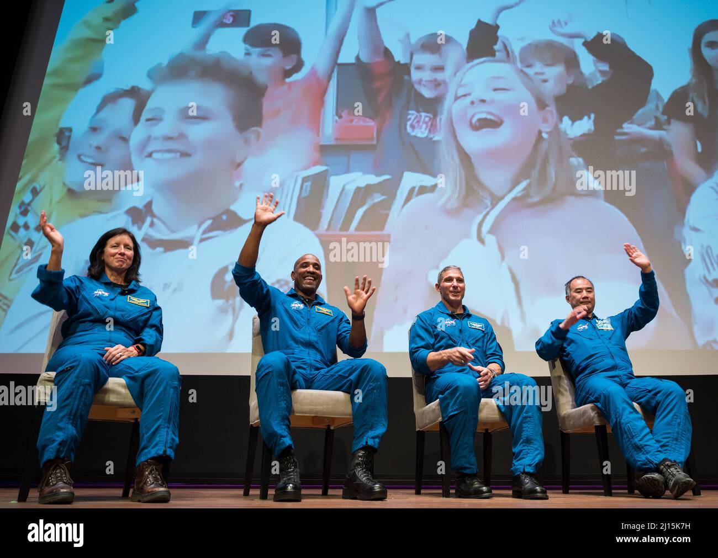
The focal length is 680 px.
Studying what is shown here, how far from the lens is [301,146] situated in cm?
443

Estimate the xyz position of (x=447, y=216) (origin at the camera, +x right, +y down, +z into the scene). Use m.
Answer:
(0.56, -0.40, 4.36)

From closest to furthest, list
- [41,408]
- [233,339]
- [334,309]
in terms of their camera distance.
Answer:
[41,408] < [334,309] < [233,339]

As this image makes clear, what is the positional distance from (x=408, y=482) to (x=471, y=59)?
2767mm

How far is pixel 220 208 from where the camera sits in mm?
4359

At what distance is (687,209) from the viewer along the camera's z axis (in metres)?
4.36

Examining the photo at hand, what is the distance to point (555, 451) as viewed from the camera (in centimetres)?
410

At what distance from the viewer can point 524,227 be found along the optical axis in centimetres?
434

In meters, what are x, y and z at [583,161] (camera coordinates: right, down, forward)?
(1.46, -0.76, 4.43)

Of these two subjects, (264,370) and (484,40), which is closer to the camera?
(264,370)

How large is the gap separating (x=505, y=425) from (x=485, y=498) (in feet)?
1.72

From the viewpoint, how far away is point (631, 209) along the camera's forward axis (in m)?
4.36

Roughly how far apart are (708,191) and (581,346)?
1.66 metres

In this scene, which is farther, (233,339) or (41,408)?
(233,339)

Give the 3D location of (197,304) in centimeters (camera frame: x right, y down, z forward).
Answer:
(-100, 16, 423)

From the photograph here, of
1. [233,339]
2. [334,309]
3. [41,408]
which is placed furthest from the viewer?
[233,339]

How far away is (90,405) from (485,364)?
1.88 meters

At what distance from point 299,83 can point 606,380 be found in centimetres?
269

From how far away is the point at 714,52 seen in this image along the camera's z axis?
4609 millimetres

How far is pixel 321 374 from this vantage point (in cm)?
308

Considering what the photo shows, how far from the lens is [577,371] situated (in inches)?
137

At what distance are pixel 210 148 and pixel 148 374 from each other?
212cm

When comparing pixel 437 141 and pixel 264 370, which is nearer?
pixel 264 370
